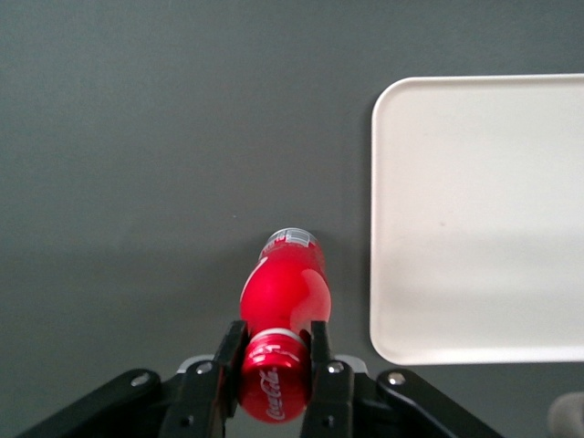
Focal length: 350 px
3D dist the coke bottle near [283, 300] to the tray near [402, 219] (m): 0.194
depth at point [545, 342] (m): 0.351
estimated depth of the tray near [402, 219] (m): 0.332
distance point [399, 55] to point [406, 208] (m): 0.138
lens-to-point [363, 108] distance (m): 0.317
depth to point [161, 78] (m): 0.314
